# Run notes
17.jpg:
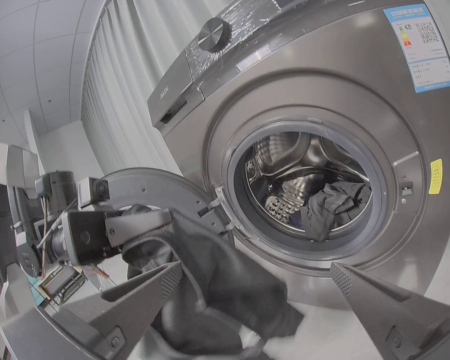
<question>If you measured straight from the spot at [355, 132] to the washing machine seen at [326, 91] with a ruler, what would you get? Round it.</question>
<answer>7 cm</answer>
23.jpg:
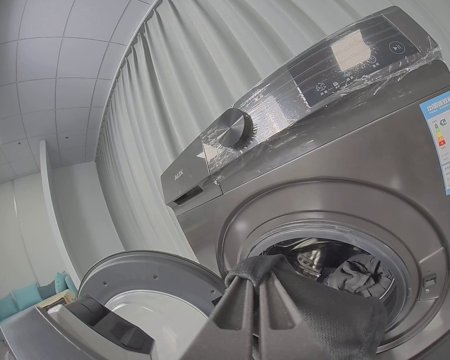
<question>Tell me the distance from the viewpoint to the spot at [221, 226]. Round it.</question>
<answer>32 cm</answer>
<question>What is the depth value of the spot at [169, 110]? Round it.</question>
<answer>117 cm</answer>
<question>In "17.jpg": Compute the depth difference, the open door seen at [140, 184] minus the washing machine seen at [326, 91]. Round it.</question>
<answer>18 cm</answer>
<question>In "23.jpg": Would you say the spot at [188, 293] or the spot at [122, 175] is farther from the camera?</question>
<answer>The spot at [122, 175]</answer>
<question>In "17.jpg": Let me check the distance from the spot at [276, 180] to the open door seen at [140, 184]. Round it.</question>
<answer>50 cm</answer>
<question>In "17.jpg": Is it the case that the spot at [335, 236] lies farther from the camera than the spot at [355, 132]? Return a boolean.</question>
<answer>True</answer>
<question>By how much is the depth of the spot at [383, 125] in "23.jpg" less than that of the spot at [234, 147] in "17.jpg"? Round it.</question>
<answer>20 cm</answer>
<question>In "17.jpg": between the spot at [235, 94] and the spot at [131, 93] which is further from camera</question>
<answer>The spot at [131, 93]</answer>
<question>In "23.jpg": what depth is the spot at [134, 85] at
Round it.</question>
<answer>158 cm</answer>
